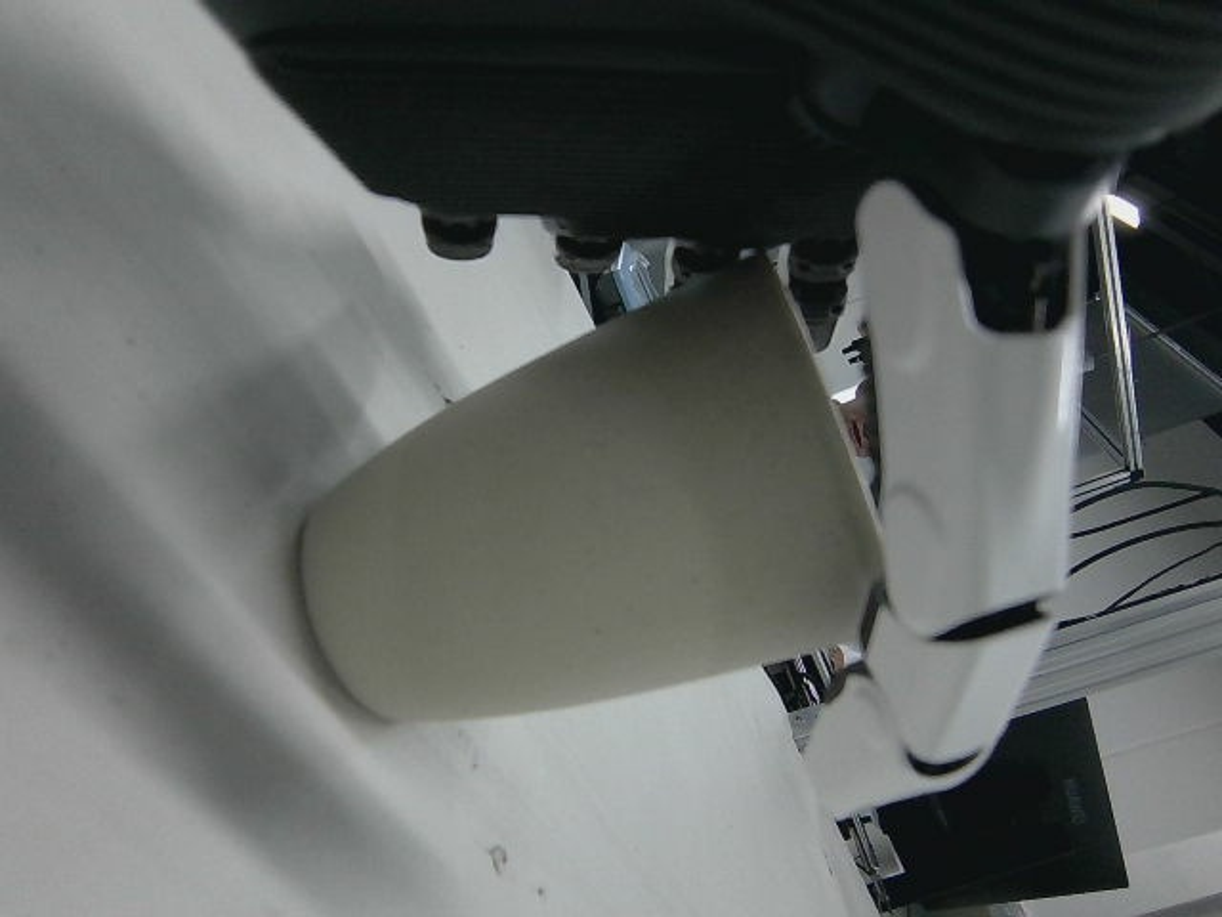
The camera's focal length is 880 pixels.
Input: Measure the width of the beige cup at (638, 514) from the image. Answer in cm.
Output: Probably around 6 cm.
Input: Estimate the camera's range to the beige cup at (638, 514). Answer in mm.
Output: It's roughly 139 mm from the lens.
